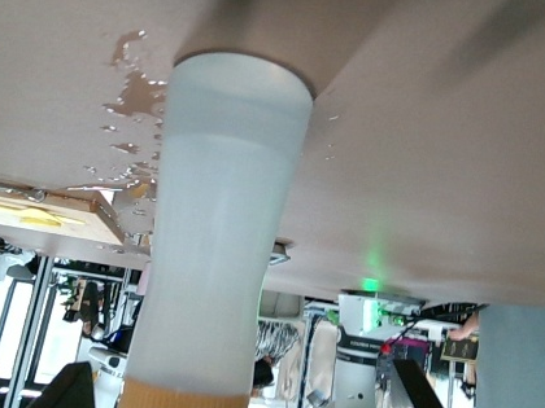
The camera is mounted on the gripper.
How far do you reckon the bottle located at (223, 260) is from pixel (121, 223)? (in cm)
60.1 centimetres.
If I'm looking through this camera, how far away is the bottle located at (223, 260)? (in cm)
20.4 centimetres.
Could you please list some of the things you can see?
Frosted pale cylindrical object, spilled liquid, green light, cables
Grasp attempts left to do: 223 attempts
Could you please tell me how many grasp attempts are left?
There are 223 attempts left.
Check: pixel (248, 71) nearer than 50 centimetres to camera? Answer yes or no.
Yes.
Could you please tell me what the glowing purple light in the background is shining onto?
The light is green; it shines onto the tabletop.
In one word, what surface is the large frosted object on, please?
Table
